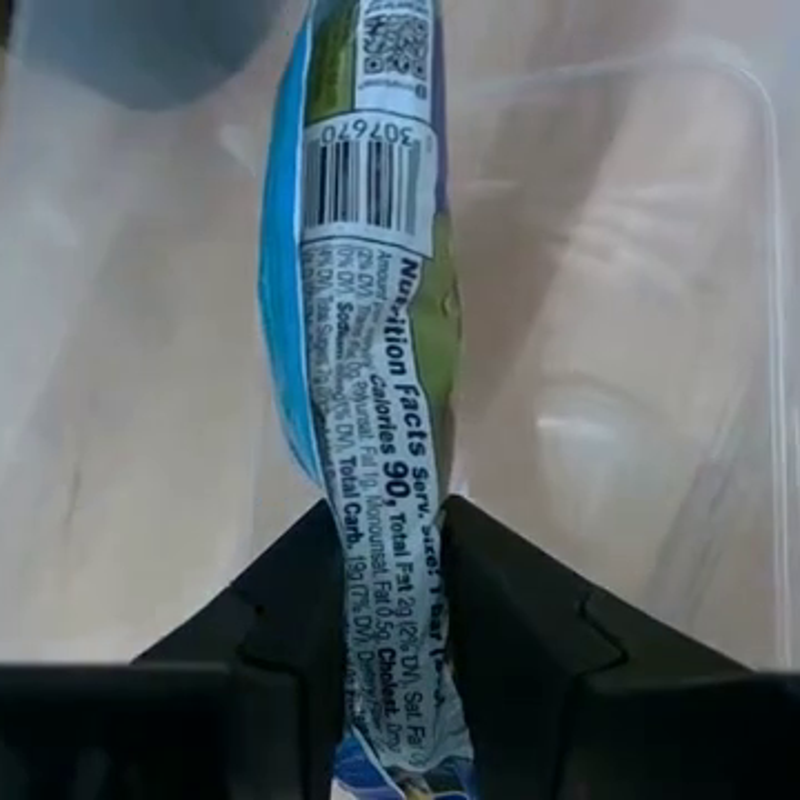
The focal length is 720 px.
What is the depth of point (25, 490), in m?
0.22
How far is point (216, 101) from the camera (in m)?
0.22
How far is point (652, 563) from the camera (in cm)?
14.9
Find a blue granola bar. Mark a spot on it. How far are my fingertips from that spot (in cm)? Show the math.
Where the fingertips would meet: pixel (397, 532), depth ≈ 11.0 cm
Blue granola bar: pixel (358, 267), depth ≈ 8.9 cm
Forward = object depth − fingertip depth = 8.9 − 11.0 = -2.1 cm
Right of the fingertips ≈ -0.7 cm
Down from the fingertips ≈ -3.6 cm
Straight-line distance = √(forward² + right² + down²) = √((-2.1)² + (-0.7)² + (-3.6)²) = 4.2 cm
